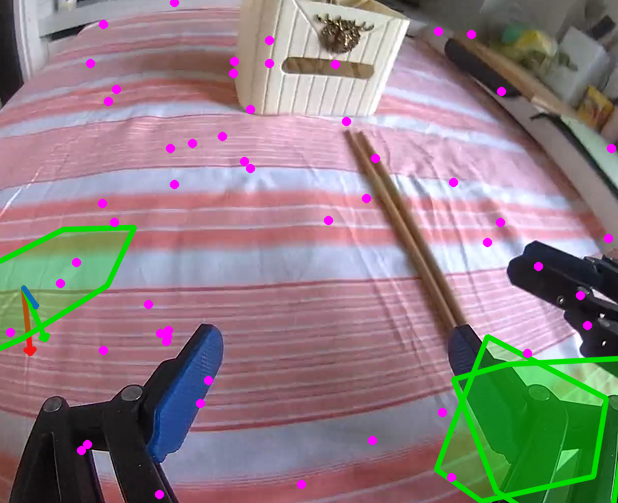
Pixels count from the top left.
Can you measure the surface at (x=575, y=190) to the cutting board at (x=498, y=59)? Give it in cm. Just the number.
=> 35.8
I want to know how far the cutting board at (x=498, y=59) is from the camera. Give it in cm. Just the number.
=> 50.1
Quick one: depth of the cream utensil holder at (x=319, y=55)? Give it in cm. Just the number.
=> 24.9
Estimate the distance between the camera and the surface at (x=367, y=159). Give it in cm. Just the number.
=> 27.3
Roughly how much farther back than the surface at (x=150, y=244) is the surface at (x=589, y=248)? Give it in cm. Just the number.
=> 9.8
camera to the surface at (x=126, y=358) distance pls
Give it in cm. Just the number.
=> 14.3
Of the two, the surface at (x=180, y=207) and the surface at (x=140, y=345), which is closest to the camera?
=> surface at (x=140, y=345)
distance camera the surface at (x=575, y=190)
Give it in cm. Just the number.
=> 36.0
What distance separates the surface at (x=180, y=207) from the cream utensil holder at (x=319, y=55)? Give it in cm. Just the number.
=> 18.3
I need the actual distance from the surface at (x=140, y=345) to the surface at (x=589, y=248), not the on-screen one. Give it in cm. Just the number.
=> 48.0
